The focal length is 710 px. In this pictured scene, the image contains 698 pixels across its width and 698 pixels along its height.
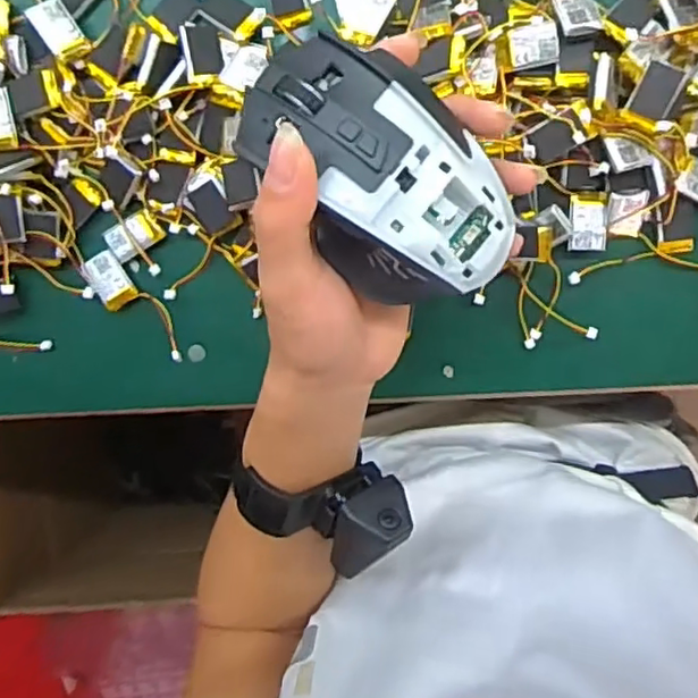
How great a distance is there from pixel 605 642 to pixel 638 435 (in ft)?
0.686

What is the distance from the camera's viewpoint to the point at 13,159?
394 millimetres

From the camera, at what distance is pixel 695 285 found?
0.397 m

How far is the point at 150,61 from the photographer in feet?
1.265

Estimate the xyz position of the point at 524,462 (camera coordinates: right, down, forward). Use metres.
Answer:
(0.120, 0.077, 0.485)

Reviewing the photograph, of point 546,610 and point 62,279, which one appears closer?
point 546,610

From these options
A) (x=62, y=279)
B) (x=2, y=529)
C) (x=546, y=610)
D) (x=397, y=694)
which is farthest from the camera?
(x=2, y=529)

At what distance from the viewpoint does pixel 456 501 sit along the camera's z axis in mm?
482

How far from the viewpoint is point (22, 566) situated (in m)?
0.832

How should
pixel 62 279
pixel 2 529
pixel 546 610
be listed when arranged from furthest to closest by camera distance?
1. pixel 2 529
2. pixel 62 279
3. pixel 546 610

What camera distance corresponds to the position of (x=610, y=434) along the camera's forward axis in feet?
1.700

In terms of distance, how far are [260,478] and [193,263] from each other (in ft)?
0.443

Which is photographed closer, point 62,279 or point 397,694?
point 397,694

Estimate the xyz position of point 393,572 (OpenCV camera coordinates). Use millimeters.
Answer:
(28, 141, 454)

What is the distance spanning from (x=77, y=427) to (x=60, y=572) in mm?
193

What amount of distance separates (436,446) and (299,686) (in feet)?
0.702

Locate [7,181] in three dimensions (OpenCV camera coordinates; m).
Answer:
(-0.190, -0.094, 0.398)

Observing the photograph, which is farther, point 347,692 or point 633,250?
point 633,250

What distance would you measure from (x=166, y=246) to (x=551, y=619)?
296 millimetres

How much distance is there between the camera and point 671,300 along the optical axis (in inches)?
15.72

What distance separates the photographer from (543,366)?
1.351 feet

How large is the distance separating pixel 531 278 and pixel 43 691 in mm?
1235

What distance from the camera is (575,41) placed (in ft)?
1.188
